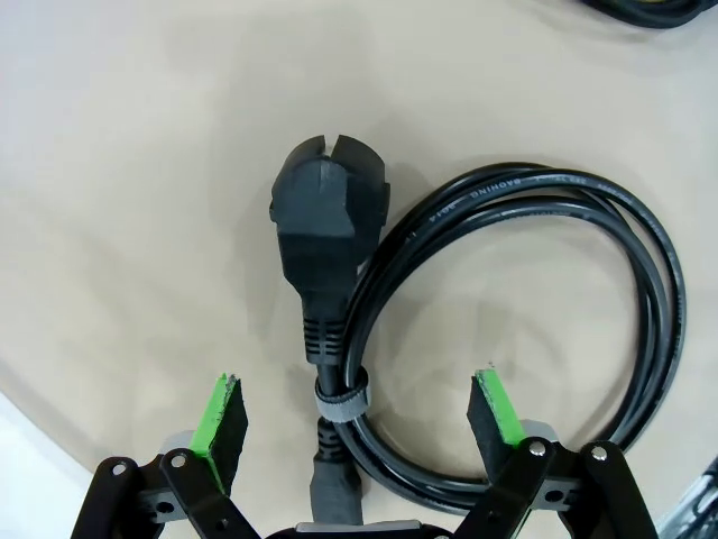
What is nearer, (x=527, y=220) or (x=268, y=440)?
(x=527, y=220)

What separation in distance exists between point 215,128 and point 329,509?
16.8 centimetres

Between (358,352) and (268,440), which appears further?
(268,440)

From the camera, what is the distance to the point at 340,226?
0.108 meters

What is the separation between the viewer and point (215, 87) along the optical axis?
14.2 centimetres

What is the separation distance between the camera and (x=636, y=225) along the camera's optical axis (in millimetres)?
138

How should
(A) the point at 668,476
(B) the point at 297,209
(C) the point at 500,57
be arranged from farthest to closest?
1. (A) the point at 668,476
2. (C) the point at 500,57
3. (B) the point at 297,209

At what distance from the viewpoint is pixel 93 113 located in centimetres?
14.8

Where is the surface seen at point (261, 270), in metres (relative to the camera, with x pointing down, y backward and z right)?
(-0.003, -0.157, -0.038)

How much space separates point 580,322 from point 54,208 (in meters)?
0.247

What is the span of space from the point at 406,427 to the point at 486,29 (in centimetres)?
16.4

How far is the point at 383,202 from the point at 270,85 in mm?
69

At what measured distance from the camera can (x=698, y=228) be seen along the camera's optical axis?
13.4cm

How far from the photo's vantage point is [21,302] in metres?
0.175

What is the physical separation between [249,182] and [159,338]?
8.3 cm

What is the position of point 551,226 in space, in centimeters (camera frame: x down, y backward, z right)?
(-1.9, -14.2, 7.3)

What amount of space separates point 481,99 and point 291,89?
7.0cm

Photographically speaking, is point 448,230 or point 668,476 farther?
point 668,476

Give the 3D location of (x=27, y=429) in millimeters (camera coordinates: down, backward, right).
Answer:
(101, -191, -219)

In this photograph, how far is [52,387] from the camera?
0.611ft

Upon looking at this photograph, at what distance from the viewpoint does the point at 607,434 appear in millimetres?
158

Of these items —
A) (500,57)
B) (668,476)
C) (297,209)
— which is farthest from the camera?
(668,476)

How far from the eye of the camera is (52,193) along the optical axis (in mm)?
159
